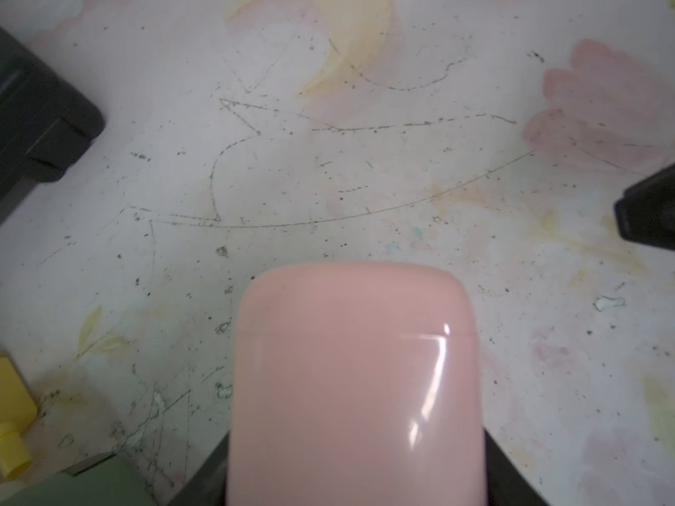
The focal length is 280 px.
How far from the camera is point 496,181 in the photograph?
0.192m

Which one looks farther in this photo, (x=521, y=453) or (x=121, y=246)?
(x=121, y=246)

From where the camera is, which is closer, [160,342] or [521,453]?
[521,453]

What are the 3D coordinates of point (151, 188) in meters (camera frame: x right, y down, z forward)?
(-0.147, -0.049, 0.236)

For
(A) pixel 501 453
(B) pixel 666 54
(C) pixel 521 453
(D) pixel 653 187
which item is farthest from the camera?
(B) pixel 666 54

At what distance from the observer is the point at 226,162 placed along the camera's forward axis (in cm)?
23.0

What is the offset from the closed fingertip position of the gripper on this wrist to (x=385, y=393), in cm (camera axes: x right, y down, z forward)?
(0.2, -2.3, -4.3)

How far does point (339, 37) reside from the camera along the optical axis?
0.237 metres

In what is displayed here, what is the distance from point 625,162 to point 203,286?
30.7 cm

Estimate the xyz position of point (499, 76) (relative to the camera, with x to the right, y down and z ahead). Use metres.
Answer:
(0.125, -0.128, 0.207)

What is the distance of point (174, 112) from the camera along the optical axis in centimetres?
24.7

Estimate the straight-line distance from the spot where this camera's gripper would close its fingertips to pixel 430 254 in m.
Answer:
0.120

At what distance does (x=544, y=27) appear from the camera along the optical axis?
0.686ft

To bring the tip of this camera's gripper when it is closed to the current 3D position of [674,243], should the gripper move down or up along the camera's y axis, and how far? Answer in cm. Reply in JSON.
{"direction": "up", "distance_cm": 5.1}

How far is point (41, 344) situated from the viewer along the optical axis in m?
0.223

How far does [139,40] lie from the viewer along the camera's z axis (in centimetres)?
27.0

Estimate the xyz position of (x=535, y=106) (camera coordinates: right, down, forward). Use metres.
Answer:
(0.147, -0.103, 0.198)

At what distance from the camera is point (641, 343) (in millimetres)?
160

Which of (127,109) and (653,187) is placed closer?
(653,187)

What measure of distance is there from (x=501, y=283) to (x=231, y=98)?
0.249 meters

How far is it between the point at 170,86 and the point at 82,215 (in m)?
0.123

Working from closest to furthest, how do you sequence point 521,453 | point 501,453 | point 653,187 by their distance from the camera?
point 501,453, point 653,187, point 521,453

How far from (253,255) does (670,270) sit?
274 millimetres

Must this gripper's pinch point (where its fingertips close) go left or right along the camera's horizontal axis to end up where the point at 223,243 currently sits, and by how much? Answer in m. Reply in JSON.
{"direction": "left", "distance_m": 0.090}

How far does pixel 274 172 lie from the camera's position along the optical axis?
22.1 centimetres

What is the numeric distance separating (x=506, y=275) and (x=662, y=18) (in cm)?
22.9

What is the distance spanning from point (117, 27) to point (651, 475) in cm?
51.2
